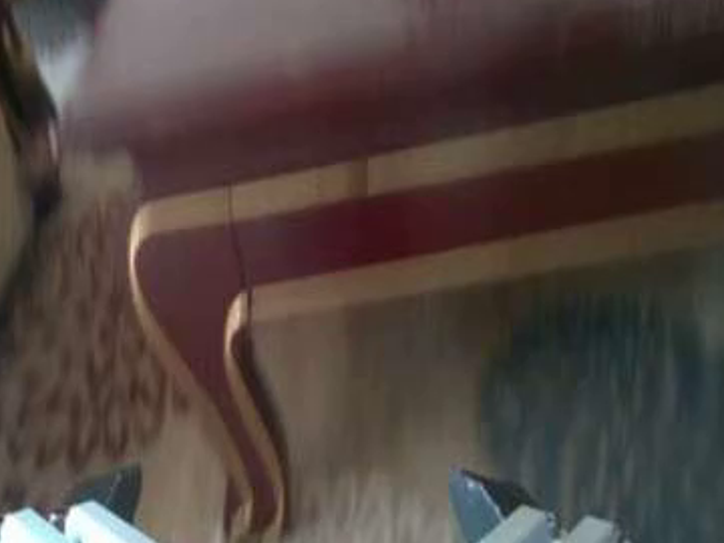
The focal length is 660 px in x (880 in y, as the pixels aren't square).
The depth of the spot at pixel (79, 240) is 127.1 cm.
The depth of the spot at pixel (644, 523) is 80.2 cm.
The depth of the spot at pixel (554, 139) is 56.0 cm.
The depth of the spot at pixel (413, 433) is 91.3 cm.
